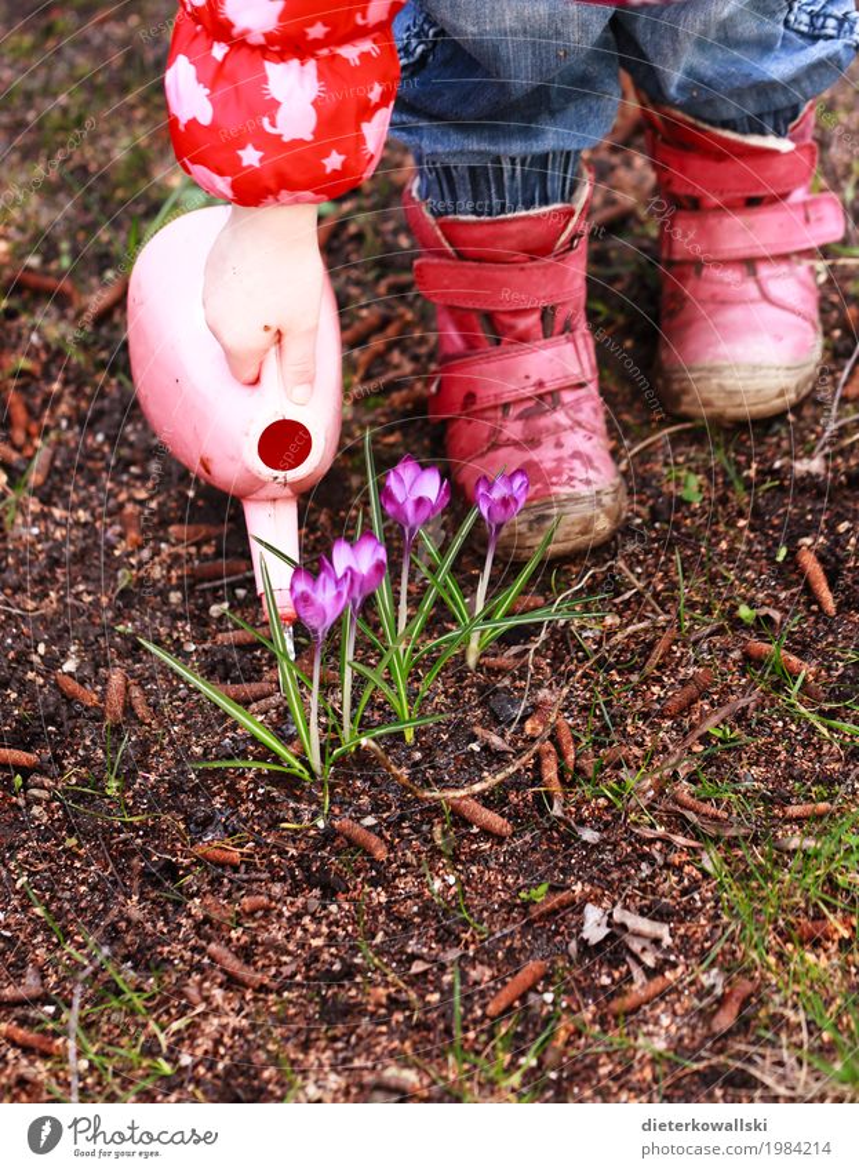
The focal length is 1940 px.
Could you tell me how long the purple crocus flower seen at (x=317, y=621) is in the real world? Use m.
0.087m.
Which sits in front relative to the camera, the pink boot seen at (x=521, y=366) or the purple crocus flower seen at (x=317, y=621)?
The purple crocus flower.
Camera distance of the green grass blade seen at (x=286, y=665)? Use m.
0.840m.
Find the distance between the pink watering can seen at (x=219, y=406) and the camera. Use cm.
87.2cm.
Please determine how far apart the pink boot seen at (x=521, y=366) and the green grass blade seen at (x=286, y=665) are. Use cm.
23.9cm.
